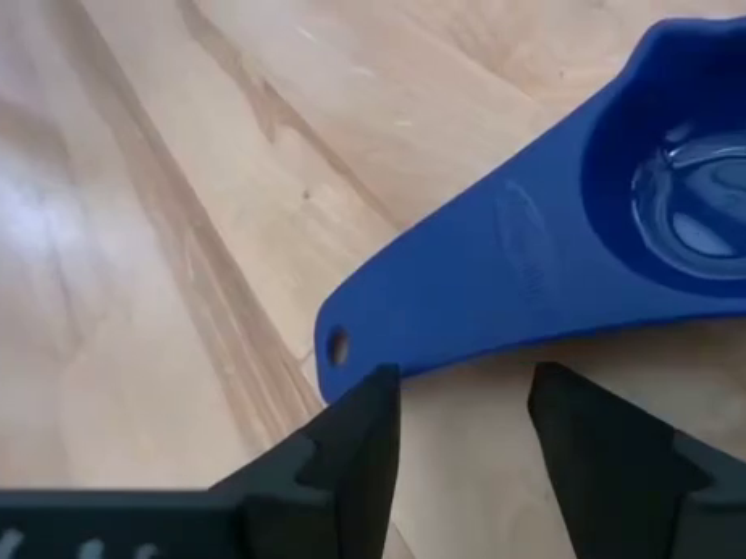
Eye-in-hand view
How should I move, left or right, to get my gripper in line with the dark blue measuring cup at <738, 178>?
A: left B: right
B
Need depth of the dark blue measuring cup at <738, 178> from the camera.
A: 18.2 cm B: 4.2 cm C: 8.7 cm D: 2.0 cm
C
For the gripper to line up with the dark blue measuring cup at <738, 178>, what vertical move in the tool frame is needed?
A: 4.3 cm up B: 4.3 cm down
A
